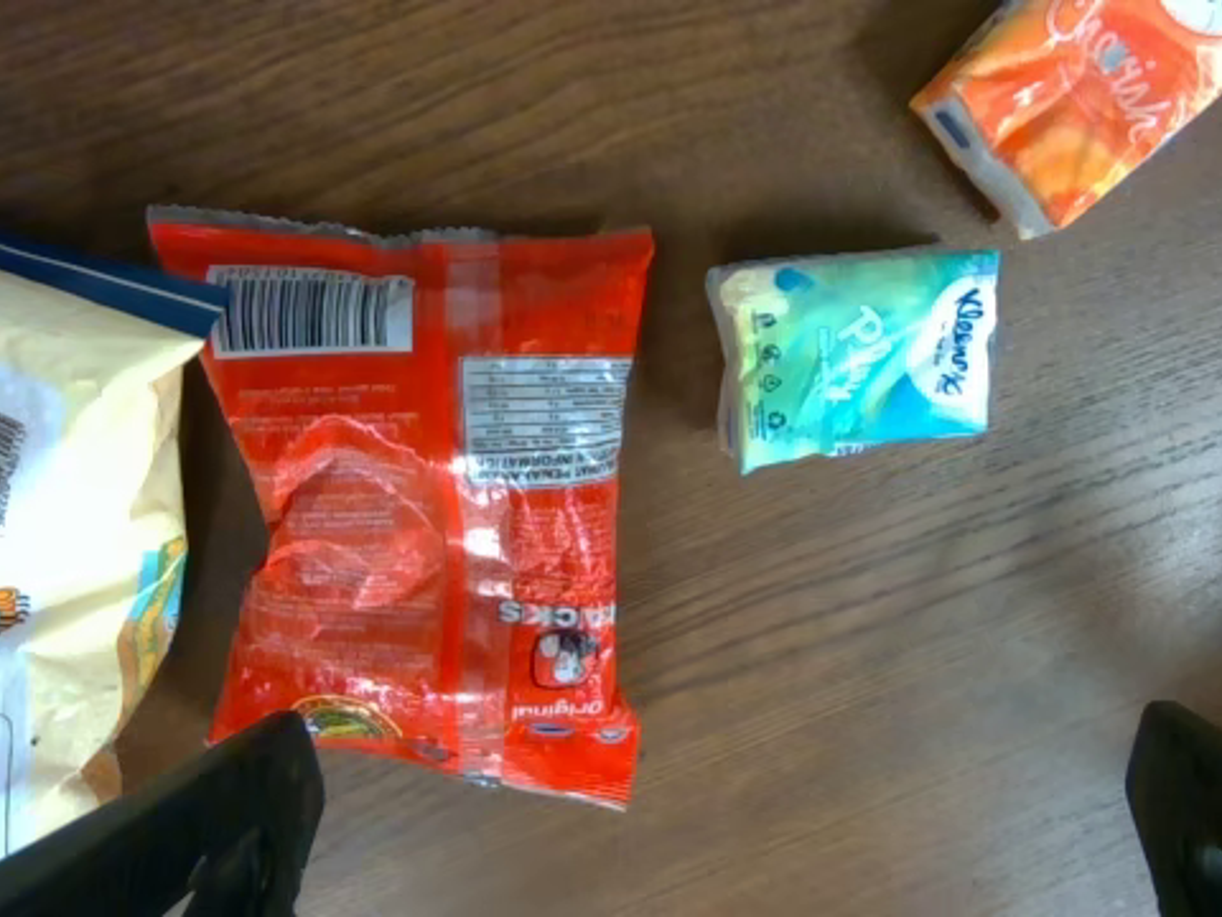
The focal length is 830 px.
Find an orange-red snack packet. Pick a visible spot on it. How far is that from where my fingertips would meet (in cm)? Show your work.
Where the fingertips would meet: at (723, 752), depth ≈ 9.5 cm
Orange-red snack packet: at (418, 355), depth ≈ 18.5 cm
Forward = object depth − fingertip depth = 18.5 − 9.5 = 9.0 cm
Right of the fingertips ≈ -6.9 cm
Down from the fingertips ≈ -5.7 cm
Distance = √(forward² + right² + down²) = √(9.0² + (-6.9)² + (-5.7)²) = 12.7 cm
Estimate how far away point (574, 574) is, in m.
0.208
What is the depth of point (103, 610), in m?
0.201
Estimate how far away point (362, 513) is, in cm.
19.7
